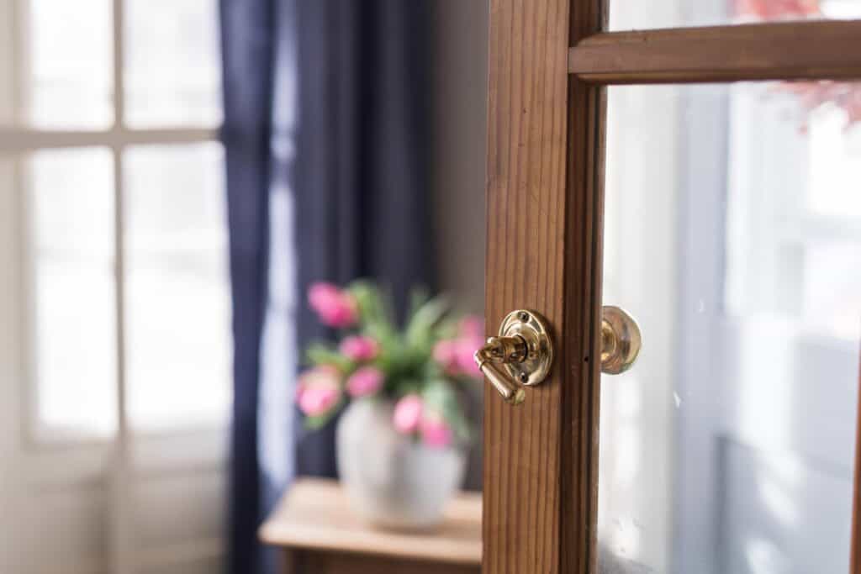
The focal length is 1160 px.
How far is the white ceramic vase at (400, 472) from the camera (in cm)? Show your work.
Endpoints: (386, 402), (386, 528)
True size ≈ 21.9 cm
Size in pixels = 528 - 402 = 126 px
Distance from the camera = focal length × true size / size in pixels = 1160 × 21.9 / 126 = 201.6 cm
